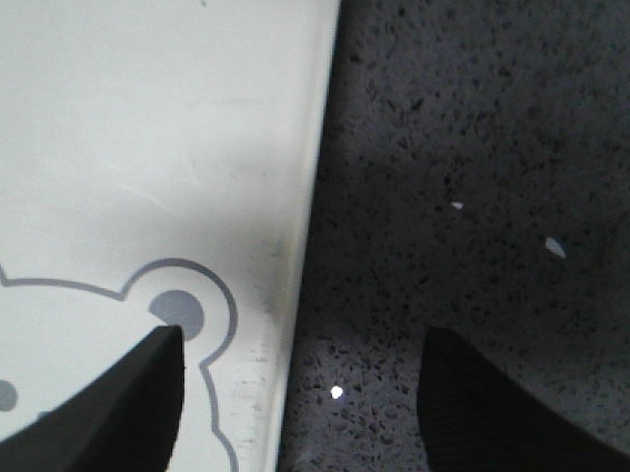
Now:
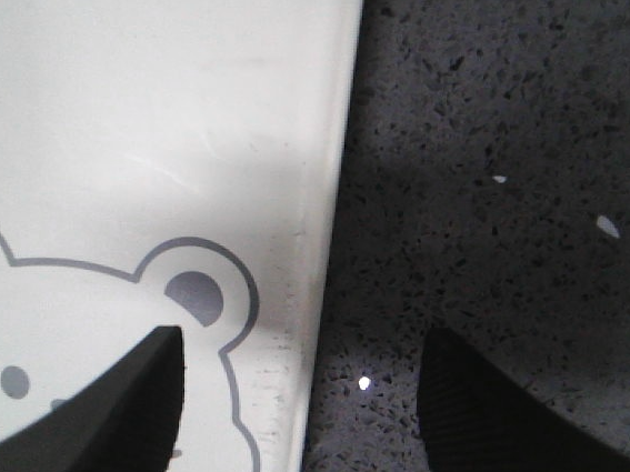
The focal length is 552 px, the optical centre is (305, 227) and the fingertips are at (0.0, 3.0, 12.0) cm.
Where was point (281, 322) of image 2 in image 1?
[258, 336]
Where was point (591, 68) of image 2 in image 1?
[536, 109]
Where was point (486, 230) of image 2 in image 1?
[446, 251]
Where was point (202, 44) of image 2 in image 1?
[190, 86]
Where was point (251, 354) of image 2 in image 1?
[230, 367]
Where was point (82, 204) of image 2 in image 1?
[73, 228]
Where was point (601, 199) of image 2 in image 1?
[548, 223]
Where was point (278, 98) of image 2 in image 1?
[257, 132]
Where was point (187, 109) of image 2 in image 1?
[174, 142]
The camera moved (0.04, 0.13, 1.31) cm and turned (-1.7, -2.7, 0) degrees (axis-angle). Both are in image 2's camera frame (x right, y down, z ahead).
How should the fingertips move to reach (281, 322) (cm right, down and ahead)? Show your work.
Match in image 1: (258, 336)
Lens distortion: small
Corrected for the turn = (258, 336) rotated by (1.7, 2.7, 0) degrees = (284, 319)
Shift in x = 284 − 281 = 3 px, too small to triangulate
Depth by eye ≈ 14.3 cm
Right of the camera = (x − centre x) × depth / focal length = (281 − 305) × 14.3 / 552 = -0.6 cm
Down from the camera = (y − centre y) × depth / focal length = (322 − 227) × 14.3 / 552 = 2.5 cm
From the fingertips = (right, down, depth) − fingertips = (-0.6, 2.5, 14.3) − (0.0, 3.0, 12.0) = (-0.6, -0.5, 2.3) cm
Between the fingers? no
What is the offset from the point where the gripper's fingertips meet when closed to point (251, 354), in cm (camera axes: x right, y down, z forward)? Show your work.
Match in image 1: (230, 367)
Lens distortion: small
Corrected for the turn = (230, 367) rotated by (1.7, 2.7, 0) degrees = (257, 349)
Shift in x = 257 − 251 = 6 px, too small to triangulate
Depth by eye ≈ 14.2 cm
Right of the camera = (x − centre x) × depth / focal length = (251 − 305) × 14.2 / 552 = -1.4 cm
Down from the camera = (y − centre y) × depth / focal length = (354 − 227) × 14.2 / 552 = 3.3 cm
From the fingertips = (right, down, depth) − fingertips = (-1.4, 3.3, 14.2) − (0.0, 3.0, 12.0) = (-1.4, 0.3, 2.2) cm
Between the fingers? no
